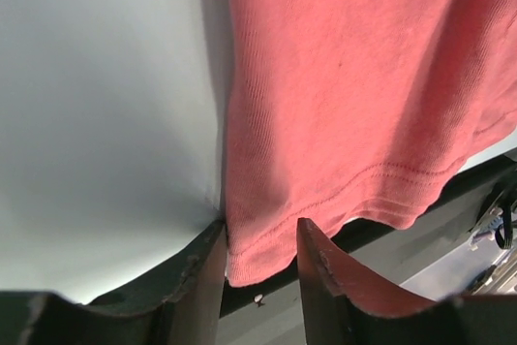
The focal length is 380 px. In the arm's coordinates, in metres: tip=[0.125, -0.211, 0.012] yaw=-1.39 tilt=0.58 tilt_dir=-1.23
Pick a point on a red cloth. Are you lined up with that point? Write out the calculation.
Red cloth: pixel (389, 62)
Spot straight below the gripper: (257, 225)
Gap right in the picture ≈ 0.058 m
Gap up in the picture ≈ 0.052 m
Picture right, in the arm's axes = (cos(yaw), sin(yaw)) = (cos(-1.39), sin(-1.39)) = (0.180, -0.984)
Picture up, in the arm's axes = (-sin(yaw), cos(yaw)) = (0.984, 0.180)
Move = gap right * picture right + gap up * picture up = 0.058 * (0.180, -0.984) + 0.052 * (0.984, 0.180) = (0.062, -0.048) m
Goal = tip + move = (0.125, -0.211) + (0.062, -0.048) = (0.187, -0.259) m
Length of the move = sqrt(0.062^2 + (-0.048)^2) = 0.078 m
Lined up (within 0.02 m)? 0.078 >= 0.02, so no
